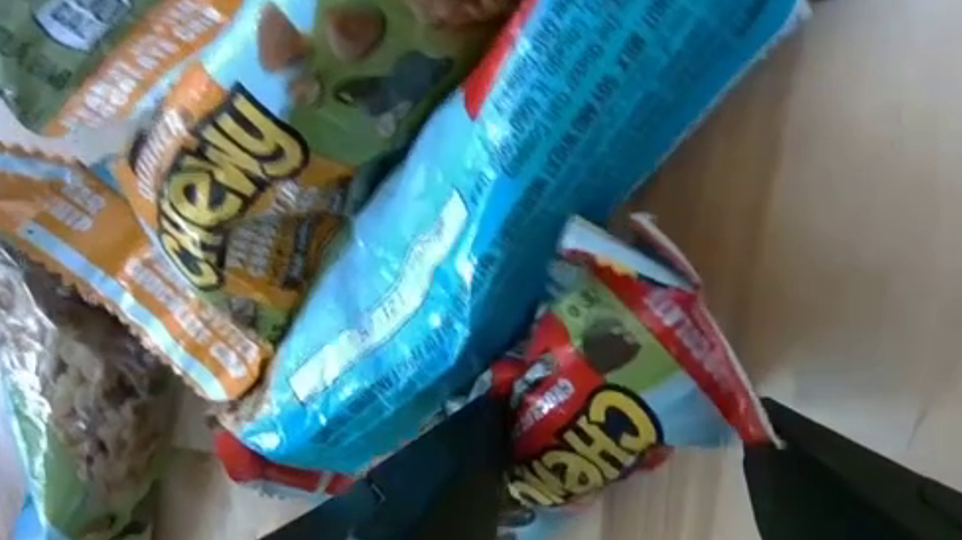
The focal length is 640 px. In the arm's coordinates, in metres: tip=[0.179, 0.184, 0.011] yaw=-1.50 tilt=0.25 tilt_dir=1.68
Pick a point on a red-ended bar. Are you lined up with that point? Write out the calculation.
Red-ended bar: at (600, 395)
Going straight down, the gripper lands at: (624, 422)
Error right in the picture ≈ -0.001 m
Error up in the picture ≈ 0.014 m
Picture right, in the arm's axes = (cos(yaw), sin(yaw)) = (cos(-1.50), sin(-1.50)) = (0.071, -0.997)
Picture up, in the arm's axes = (-sin(yaw), cos(yaw)) = (0.997, 0.071)
Move = error right · picture right + error up · picture up = -0.001 · (0.071, -0.997) + 0.014 · (0.997, 0.071) = (0.014, 0.002) m
Target = tip + move = (0.179, 0.184) + (0.014, 0.002) = (0.193, 0.186) m
Distance to move = √(0.014² + 0.002²) = 0.014 m
Lined up (within 0.02 m)? 0.014 < 0.02, so yes
